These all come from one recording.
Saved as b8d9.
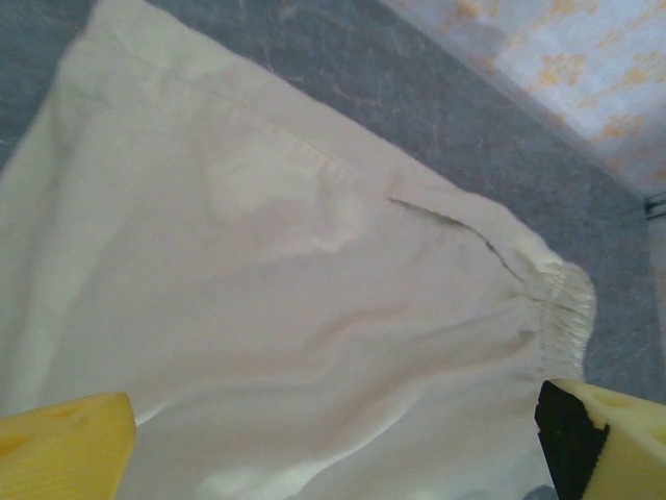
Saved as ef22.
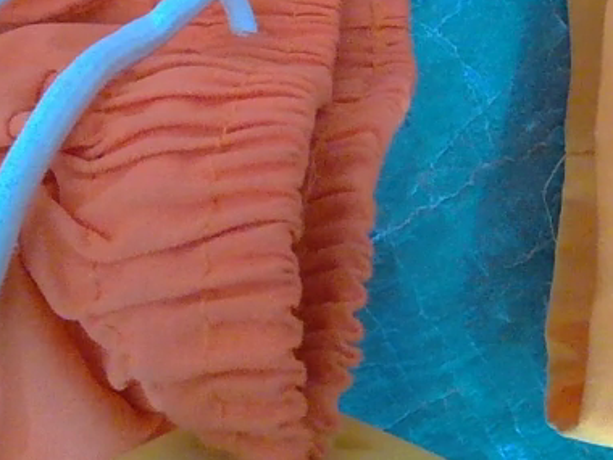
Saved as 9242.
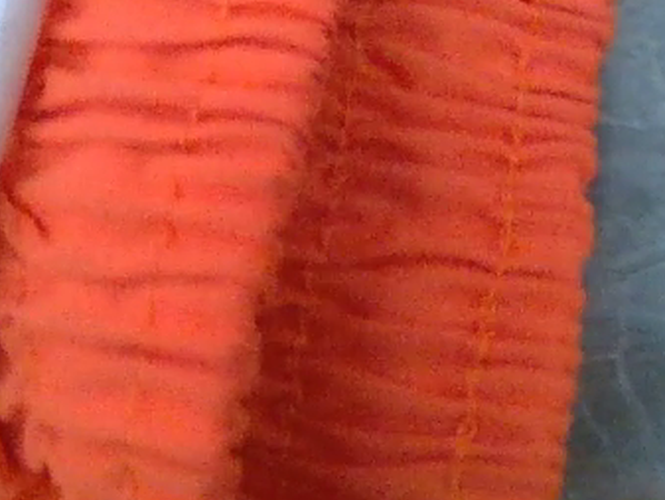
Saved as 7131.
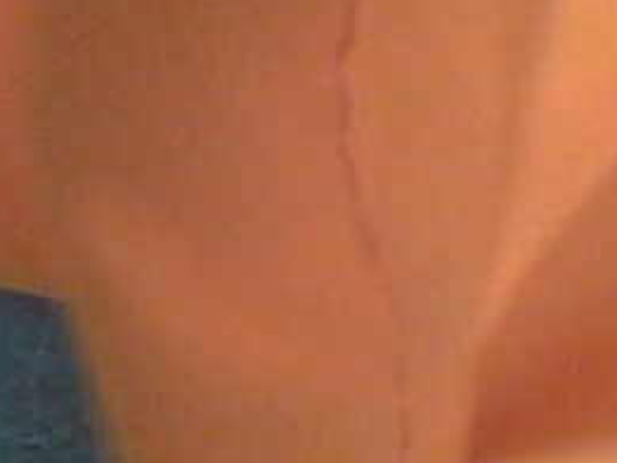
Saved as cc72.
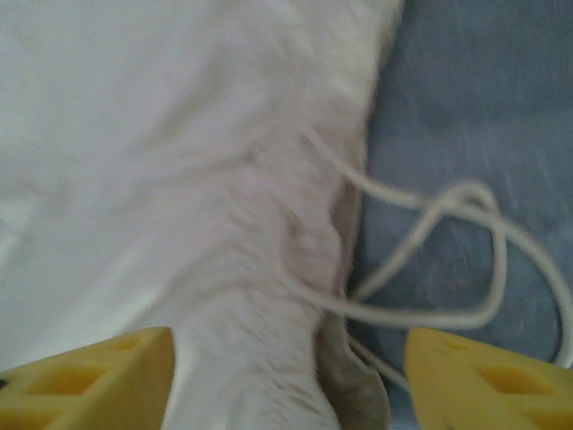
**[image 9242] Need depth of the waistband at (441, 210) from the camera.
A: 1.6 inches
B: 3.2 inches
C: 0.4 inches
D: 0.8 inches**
B

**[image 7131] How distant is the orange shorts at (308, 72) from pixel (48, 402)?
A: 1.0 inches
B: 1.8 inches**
B

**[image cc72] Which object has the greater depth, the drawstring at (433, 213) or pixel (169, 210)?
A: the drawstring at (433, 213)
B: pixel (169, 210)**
B

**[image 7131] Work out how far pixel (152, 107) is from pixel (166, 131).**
0.1 inches

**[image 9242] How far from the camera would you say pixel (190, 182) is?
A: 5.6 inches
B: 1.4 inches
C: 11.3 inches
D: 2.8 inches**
D

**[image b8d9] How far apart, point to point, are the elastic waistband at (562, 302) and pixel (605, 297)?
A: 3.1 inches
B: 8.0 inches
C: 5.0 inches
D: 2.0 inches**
B

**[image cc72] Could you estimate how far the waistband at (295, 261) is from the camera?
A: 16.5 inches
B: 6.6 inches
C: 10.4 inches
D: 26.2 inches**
B

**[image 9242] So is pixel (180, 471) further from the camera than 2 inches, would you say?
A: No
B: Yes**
B

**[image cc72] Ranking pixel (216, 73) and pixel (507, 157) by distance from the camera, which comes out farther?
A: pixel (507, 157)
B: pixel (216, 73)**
B

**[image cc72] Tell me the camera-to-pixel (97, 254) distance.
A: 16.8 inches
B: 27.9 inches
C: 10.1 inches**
C

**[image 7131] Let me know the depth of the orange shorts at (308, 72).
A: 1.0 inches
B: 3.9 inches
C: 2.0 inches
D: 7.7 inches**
B

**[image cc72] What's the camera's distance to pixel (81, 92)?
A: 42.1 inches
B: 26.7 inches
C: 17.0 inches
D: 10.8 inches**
D

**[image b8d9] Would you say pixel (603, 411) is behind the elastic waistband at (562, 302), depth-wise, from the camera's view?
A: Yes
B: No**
B

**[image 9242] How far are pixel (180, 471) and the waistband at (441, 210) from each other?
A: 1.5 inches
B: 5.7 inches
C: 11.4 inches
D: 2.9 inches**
A

